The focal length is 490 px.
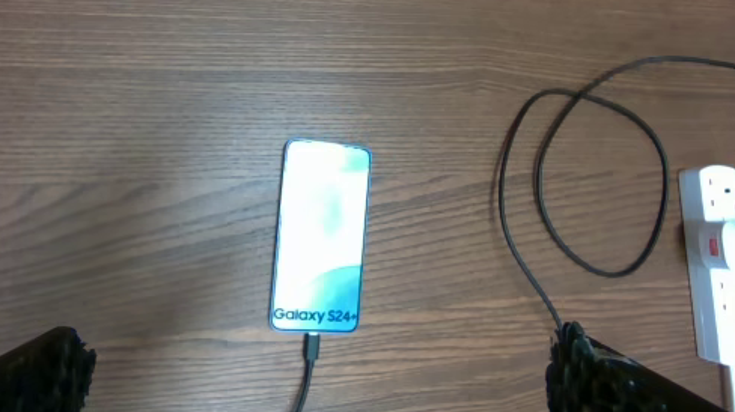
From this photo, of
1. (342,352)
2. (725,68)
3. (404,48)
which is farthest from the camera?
(725,68)

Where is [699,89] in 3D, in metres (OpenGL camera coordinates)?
(0.376, 0.134, -0.581)

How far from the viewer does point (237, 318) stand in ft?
1.29

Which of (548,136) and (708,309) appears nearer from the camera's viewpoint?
(548,136)

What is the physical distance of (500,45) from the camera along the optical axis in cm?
48.9

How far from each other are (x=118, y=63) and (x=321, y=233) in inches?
8.38

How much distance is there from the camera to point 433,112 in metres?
0.46

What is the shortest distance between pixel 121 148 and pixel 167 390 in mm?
192

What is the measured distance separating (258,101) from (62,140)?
154 millimetres

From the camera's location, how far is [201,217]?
38.5cm

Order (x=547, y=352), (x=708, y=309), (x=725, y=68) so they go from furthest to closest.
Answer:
1. (x=725, y=68)
2. (x=708, y=309)
3. (x=547, y=352)

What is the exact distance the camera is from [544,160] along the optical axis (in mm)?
503

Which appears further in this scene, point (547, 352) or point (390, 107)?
point (547, 352)

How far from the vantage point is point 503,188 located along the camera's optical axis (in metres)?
0.49

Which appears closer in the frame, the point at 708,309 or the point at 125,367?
the point at 125,367

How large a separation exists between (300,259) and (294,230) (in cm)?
2.4

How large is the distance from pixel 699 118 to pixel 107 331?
643 mm

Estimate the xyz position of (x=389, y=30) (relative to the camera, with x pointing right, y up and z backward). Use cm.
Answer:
(1.9, 16.2, -44.8)

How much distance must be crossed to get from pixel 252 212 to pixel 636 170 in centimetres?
41.0

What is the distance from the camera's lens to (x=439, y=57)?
0.47 meters

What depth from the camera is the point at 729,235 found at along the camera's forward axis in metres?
0.51

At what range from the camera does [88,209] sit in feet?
1.17

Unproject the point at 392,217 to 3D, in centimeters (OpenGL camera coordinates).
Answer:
(2.1, -1.0, -44.4)
